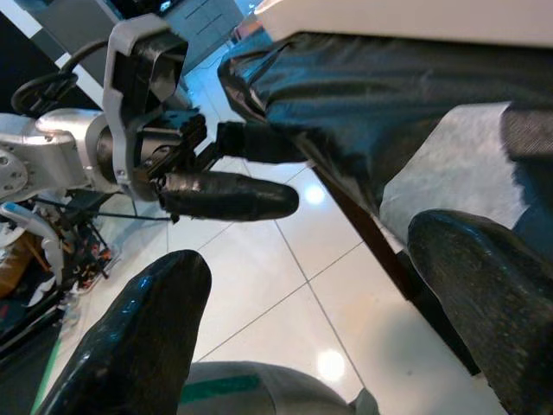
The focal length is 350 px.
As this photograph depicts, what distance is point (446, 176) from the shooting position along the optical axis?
128mm

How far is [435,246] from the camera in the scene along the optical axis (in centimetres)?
8.9

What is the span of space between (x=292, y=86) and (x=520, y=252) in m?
0.20

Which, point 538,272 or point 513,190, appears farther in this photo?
point 513,190

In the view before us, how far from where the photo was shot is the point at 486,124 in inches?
5.10

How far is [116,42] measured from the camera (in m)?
0.17

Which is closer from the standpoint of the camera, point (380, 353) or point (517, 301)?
point (517, 301)

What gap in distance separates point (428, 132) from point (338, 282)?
85.1 centimetres

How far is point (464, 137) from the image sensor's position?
13.2cm

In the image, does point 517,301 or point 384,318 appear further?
point 384,318

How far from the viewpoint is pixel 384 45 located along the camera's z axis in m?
0.21

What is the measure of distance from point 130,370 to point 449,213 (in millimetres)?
81

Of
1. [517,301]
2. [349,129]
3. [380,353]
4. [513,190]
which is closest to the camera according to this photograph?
[517,301]

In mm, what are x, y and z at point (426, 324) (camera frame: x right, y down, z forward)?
(345, 280, 803)

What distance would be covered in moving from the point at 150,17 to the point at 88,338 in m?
0.17

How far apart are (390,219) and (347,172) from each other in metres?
0.04

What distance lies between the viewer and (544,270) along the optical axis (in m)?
0.06

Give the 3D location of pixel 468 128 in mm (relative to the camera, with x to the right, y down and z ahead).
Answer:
(74, -29, 133)

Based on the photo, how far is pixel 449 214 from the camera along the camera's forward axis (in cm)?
8.9

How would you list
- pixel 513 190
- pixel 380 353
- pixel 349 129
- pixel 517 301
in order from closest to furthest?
1. pixel 517 301
2. pixel 513 190
3. pixel 349 129
4. pixel 380 353

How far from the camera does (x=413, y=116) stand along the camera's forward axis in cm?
15.5

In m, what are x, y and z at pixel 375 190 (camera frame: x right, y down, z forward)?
(0.043, -0.006, 0.153)

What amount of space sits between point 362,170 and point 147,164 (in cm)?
11.9
